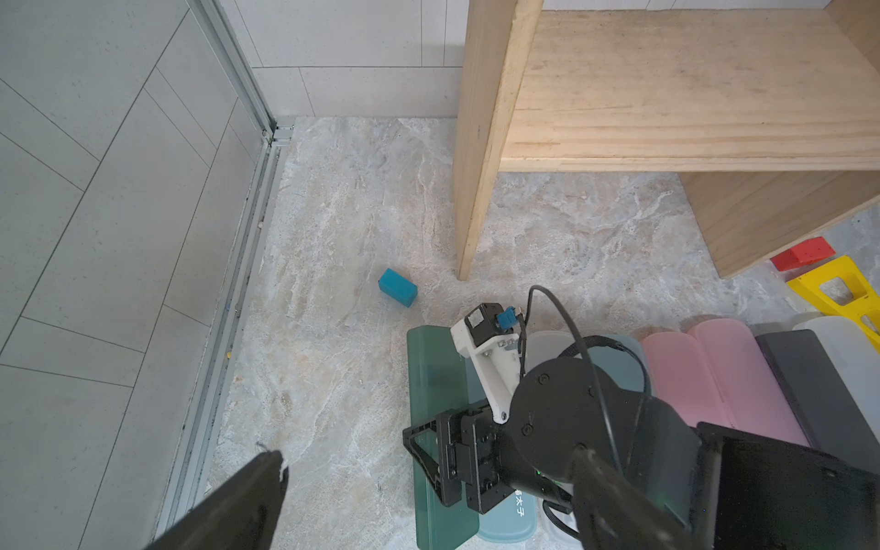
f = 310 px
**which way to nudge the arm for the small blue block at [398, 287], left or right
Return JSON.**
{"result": "left"}

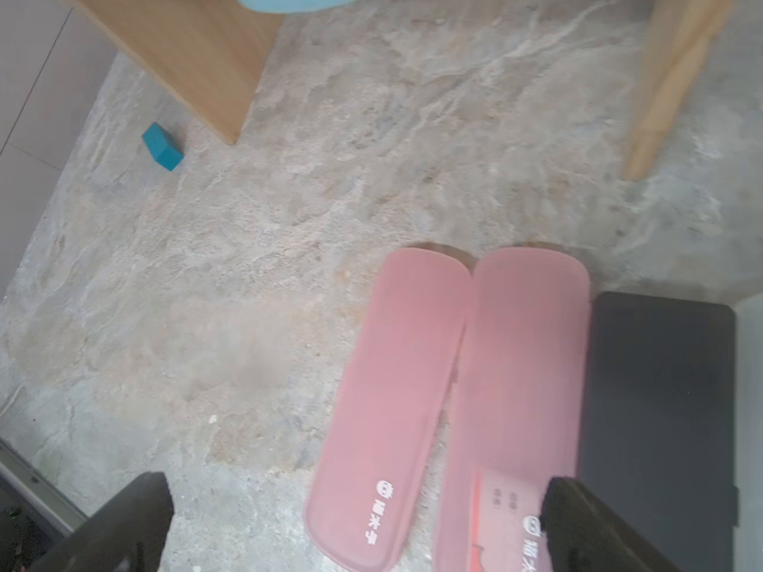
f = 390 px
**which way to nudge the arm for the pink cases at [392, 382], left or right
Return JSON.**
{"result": "right"}

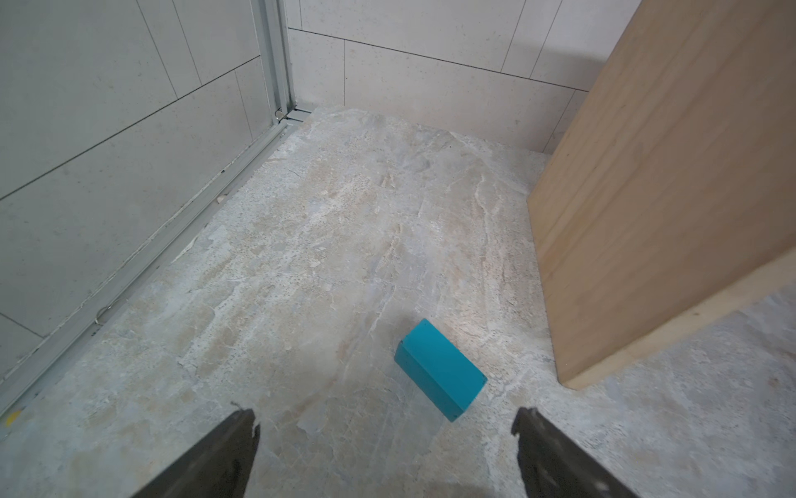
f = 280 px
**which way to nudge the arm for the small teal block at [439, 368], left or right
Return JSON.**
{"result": "right"}

